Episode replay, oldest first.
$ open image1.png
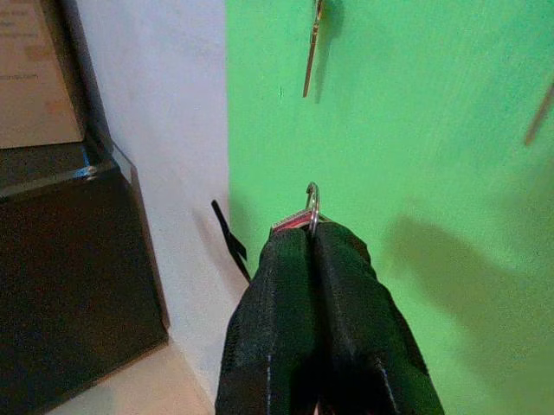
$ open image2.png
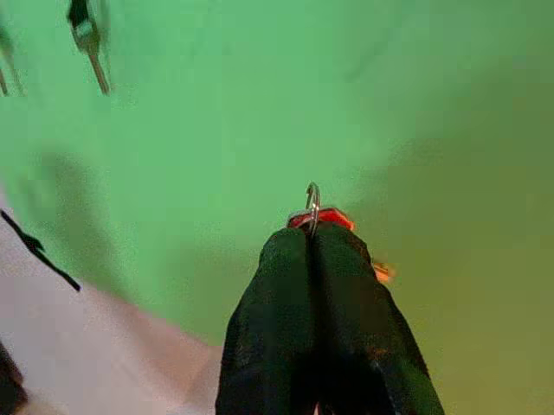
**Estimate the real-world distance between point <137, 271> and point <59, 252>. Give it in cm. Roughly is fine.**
13 cm

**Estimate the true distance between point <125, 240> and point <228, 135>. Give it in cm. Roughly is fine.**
16 cm

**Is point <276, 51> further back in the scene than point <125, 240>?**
no

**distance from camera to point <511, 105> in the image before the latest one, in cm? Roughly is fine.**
13 cm

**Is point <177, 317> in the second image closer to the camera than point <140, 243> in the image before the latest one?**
yes

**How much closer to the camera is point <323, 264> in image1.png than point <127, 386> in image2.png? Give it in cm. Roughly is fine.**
40 cm

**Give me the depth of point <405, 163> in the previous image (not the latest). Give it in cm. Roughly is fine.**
18 cm

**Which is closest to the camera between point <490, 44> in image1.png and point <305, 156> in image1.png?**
point <490, 44> in image1.png

